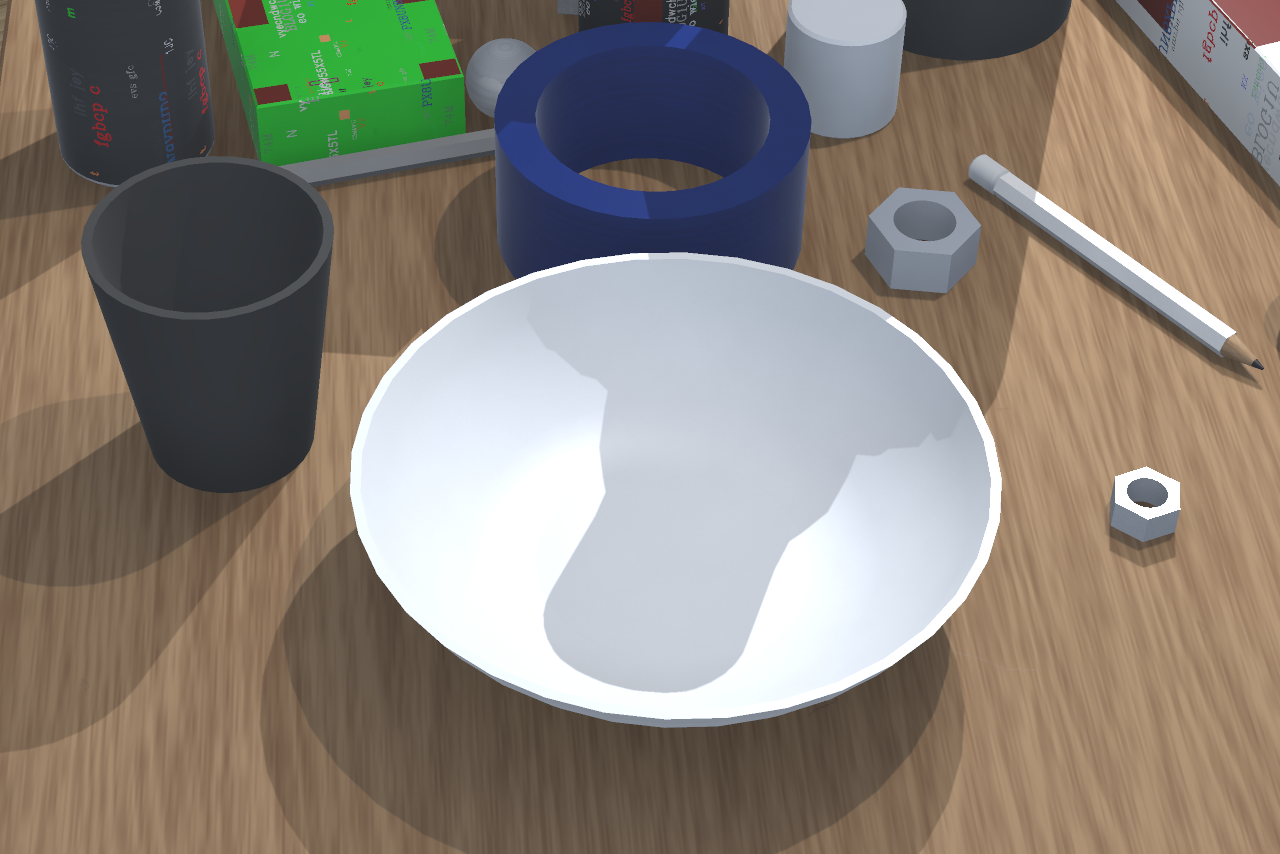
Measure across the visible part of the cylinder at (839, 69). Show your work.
Real span ≈ 3.9 cm
Opposite edges: (786, 69), (900, 69)
Span in pixels = 900 - 786 = 114 px
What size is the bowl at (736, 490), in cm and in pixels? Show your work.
Real span ≈ 18.3 cm
Opposite edges: (350, 490), (1000, 490)
Span in pixels = 1000 - 350 = 650 px
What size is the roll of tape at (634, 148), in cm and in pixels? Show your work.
Real span ≈ 10.0 cm
Opposite edges: (495, 153), (809, 142)
Span in pixels = √((809 - 495)² + (153 - 142)²) = 314 px
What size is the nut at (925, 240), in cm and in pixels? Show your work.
Real span ≈ 3.6 cm
Opposite edges: (867, 235), (977, 245)
Span in pixels = √((977 - 867)² + (245 - 235)²) = 110 px
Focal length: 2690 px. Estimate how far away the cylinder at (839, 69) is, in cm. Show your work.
Depth = focal length × real span / span in pixels = 2690 × 3.9 / 114 = 92.0 cm
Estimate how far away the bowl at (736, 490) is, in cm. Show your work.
Depth = focal length × real span / span in pixels = 2690 × 18.3 / 650 = 75.7 cm
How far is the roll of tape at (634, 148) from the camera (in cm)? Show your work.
Depth = focal length × real span / span in pixels = 2690 × 10.0 / 314 = 85.7 cm
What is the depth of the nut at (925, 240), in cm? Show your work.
Depth = focal length × real span / span in pixels = 2690 × 3.6 / 110 = 88.0 cm
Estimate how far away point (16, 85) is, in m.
0.953
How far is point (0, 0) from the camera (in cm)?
225.8
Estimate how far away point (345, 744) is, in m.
0.745
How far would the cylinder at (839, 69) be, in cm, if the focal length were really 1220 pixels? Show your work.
Depth = focal length × real span / span in pixels = 1220 × 3.9 / 114 = 41.7 cm
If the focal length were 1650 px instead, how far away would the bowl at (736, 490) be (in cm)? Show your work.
Depth = focal length × real span / span in pixels = 1650 × 18.3 / 650 = 46.5 cm
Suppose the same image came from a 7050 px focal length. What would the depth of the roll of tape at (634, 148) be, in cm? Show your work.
Depth = focal length × real span / span in pixels = 7050 × 10.0 / 314 = 224.5 cm
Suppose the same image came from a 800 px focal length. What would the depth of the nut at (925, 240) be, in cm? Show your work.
Depth = focal length × real span / span in pixels = 800 × 3.6 / 110 = 26.2 cm
